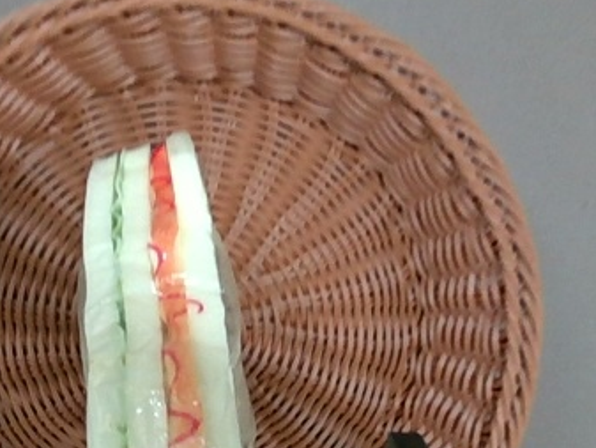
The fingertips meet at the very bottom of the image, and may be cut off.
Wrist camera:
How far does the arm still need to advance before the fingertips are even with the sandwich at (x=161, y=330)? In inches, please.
~2.3 inches
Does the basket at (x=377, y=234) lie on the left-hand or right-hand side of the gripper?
right
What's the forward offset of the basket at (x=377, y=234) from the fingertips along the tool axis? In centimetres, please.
~16.1 centimetres
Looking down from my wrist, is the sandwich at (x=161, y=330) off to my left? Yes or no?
yes
